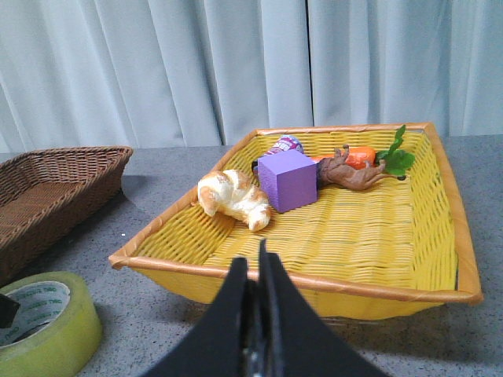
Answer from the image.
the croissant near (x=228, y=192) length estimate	9.5 centimetres
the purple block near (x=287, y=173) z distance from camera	48.8 centimetres
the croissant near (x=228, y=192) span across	5.6 centimetres
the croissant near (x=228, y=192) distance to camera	46.4 centimetres
